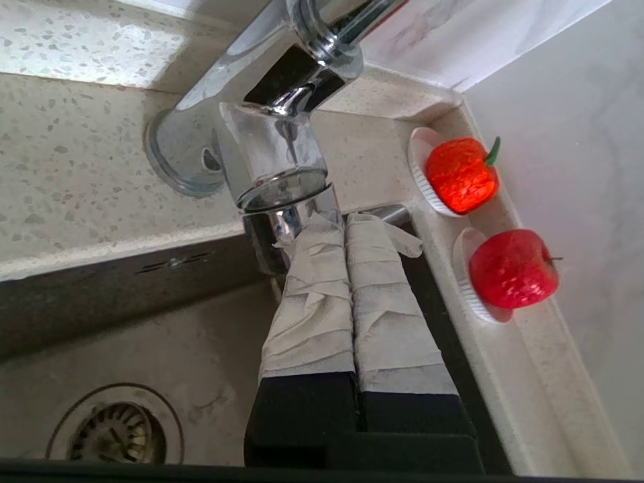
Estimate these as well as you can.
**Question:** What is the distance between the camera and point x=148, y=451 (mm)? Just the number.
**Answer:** 364

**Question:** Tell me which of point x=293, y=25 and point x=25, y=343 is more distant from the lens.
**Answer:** point x=25, y=343

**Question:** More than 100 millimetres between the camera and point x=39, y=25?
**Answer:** Yep

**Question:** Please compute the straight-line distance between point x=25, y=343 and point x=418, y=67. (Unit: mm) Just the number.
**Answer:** 403

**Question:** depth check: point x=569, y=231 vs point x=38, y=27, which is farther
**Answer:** point x=569, y=231

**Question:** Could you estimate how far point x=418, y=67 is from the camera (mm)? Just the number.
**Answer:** 419

